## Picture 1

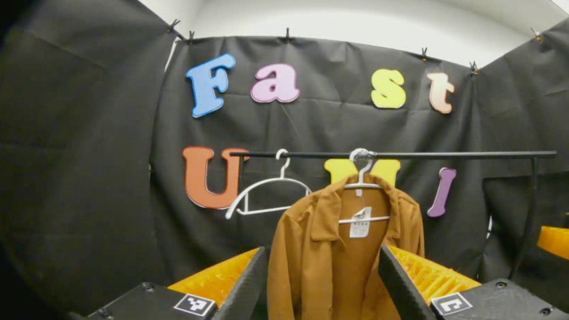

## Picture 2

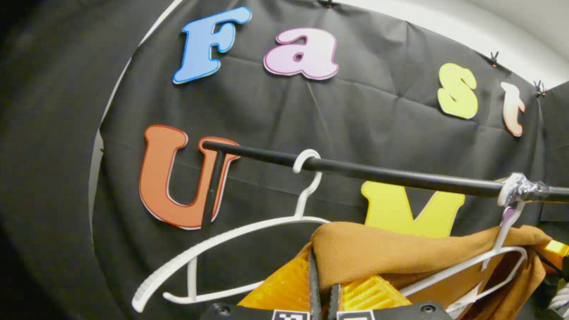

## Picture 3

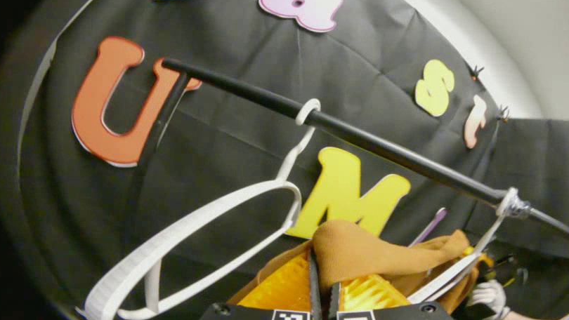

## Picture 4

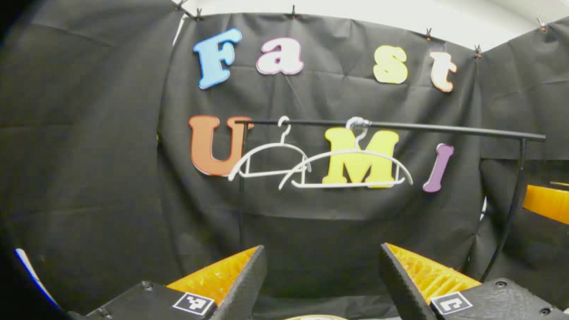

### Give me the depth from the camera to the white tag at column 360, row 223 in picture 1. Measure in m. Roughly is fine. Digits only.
0.48

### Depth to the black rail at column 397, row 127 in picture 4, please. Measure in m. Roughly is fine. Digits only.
0.44

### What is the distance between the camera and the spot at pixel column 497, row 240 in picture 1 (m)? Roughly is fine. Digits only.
0.67

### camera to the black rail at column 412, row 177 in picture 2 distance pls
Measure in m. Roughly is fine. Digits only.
0.17

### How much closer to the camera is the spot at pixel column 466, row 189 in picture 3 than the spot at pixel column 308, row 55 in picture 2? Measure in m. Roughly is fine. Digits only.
0.43

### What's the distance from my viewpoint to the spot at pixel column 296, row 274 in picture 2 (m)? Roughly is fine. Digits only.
0.11

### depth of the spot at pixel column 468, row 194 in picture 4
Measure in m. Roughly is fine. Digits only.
0.82

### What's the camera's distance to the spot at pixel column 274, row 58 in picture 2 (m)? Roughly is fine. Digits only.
0.57

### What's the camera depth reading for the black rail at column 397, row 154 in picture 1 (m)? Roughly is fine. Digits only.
0.42

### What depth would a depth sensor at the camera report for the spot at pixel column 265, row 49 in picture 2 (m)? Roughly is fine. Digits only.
0.58

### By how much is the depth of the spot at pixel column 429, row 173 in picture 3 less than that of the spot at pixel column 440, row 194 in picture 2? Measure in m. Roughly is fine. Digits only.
0.32

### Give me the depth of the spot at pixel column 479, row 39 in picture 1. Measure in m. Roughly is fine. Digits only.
1.02

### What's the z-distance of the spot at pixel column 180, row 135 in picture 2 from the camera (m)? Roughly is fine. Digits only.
0.55

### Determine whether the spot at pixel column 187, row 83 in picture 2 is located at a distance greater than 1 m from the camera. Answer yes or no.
No.

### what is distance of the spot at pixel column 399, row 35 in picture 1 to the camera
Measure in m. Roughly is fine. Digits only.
1.20

